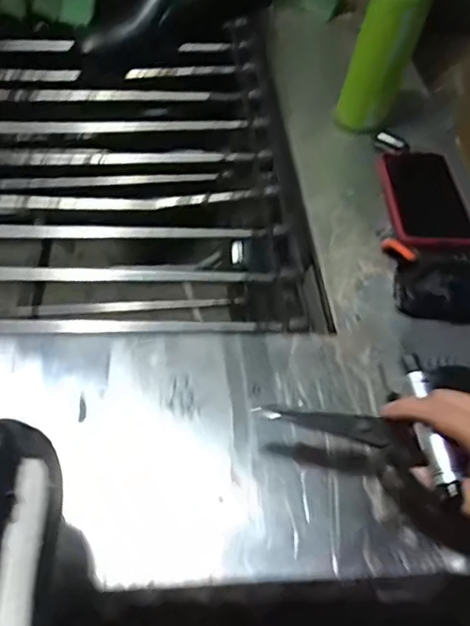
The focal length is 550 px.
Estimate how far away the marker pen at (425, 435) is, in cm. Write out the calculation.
Edge pixels: (402, 356), (459, 501)
Actual size parallel to the image plane ≈ 11.3 cm
Size in the image = √((459 - 402)² + (501 - 356)²) = 156 px
Depth = focal length × actual size / size in the image = 550 × 11.3 / 156 = 39.8 cm
